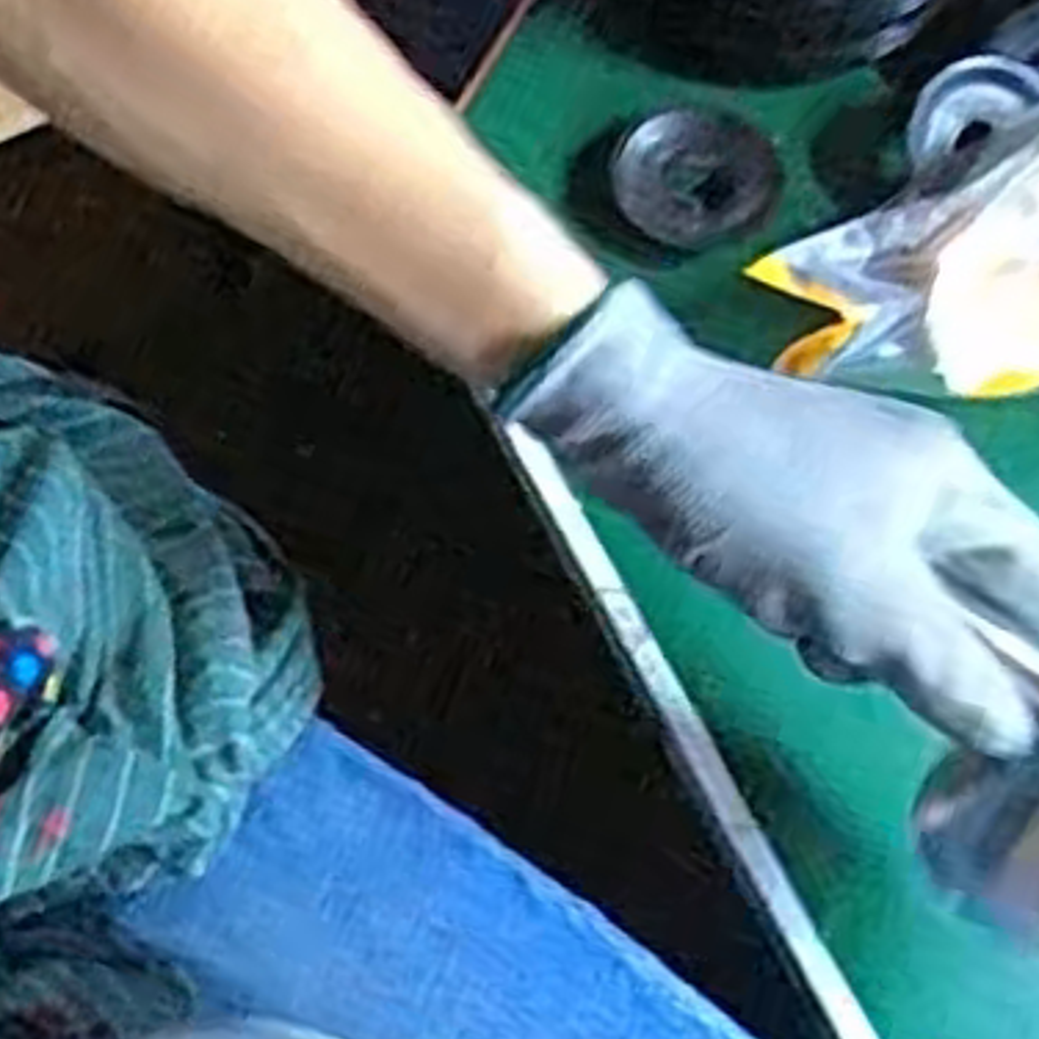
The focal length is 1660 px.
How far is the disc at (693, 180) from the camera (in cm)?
60.9
